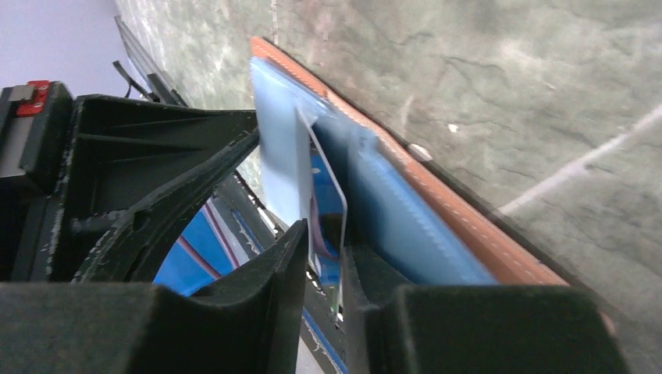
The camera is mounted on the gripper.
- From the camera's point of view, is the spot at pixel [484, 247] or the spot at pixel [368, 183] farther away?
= spot at pixel [368, 183]
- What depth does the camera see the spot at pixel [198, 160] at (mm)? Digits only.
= 153
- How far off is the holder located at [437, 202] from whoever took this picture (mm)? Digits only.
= 94
